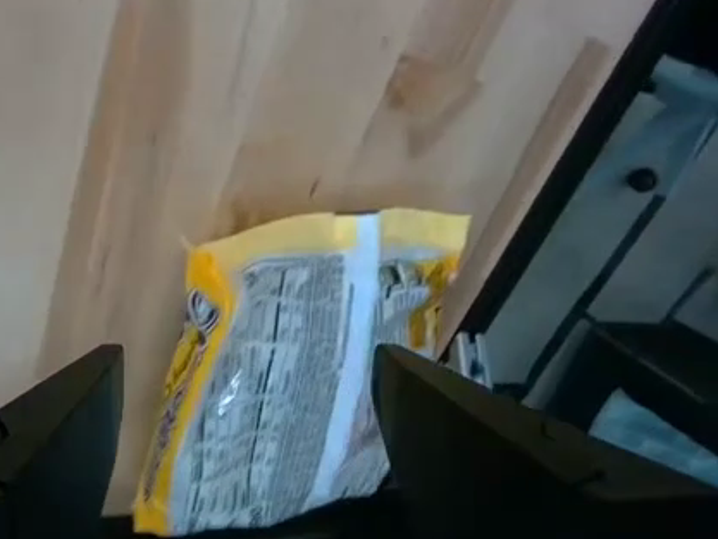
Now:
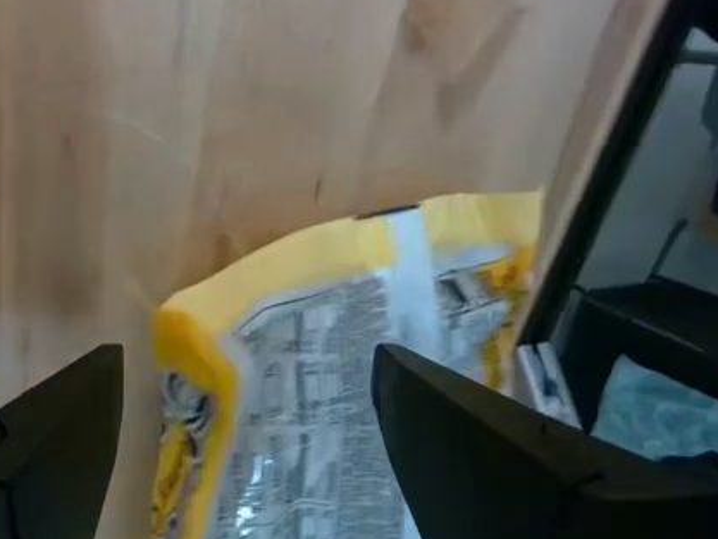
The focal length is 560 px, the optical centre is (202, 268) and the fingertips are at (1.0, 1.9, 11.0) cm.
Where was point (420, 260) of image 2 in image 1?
[372, 249]
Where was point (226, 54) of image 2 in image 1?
[263, 97]
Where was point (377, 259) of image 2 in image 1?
[343, 243]
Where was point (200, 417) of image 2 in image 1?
[208, 322]
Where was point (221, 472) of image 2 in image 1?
[215, 363]
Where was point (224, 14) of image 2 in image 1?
[263, 75]
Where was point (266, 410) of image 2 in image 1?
[251, 329]
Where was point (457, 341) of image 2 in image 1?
[387, 309]
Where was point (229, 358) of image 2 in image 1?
[233, 288]
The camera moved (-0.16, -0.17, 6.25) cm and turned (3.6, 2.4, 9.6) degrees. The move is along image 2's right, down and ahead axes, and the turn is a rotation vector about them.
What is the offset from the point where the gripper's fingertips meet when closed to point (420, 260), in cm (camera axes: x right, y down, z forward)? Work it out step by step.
Same point in image 1: (372, 249)
Lens distortion: small
With the camera's turn undone = (372, 249) rotated by (-3.6, -2.4, -9.6) degrees = (344, 258)
Disparity in x = 344 - 420 = -76 px
Pixels from centre = 344 - 202 = 142 px
Depth = (focal length · move right - pixels from centre · move ahead) / disparity = (560 · (-0.16) - 142 · 6.25) / (-76) = (-89.6 - 887.5) / (-76) = -977.1 / (-76) = 12.9 cm
Right of the camera = (x - centre x) · depth / focal length = (420 - 202) · 12.9 / 560 = 5.0 cm
Down from the camera = (y - centre y) · depth / focal length = (260 - 268) · 12.9 / 560 = -0.2 cm
Offset = (right, down, depth) - fingertips = (5.0, -0.2, 12.9) - (1.0, 1.9, 11.0) = (4.0, -2.1, 1.9) cm
Would closing now pinch that exact spot? no
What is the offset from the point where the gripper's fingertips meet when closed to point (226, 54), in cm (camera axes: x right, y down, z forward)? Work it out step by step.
Same point in image 1: (263, 97)
Lens distortion: small
With the camera's turn undone = (263, 97) rotated by (-3.6, -2.4, -9.6) degrees = (213, 129)
Disparity in y = 129 - 54 = 75 px
Pixels from centre = 129 - 268 = -139 px
Depth = (focal length · move down - pixels from centre · move ahead) / disparity = (560 · (-0.17) - (-139) · 6.25) / 75 = (-95.2 - (-868.75)) / 75 = 773.55 / 75 = 10.3 cm
Right of the camera = (x - centre x) · depth / focal length = (226 - 202) · 10.3 / 560 = 0.4 cm
Down from the camera = (y - centre y) · depth / focal length = (54 - 268) · 10.3 / 560 = -3.9 cm
Offset = (right, down, depth) - fingertips = (0.4, -3.9, 10.3) - (1.0, 1.9, 11.0) = (-0.6, -5.8, -0.7) cm
Would closing now pinch that exact spot? no
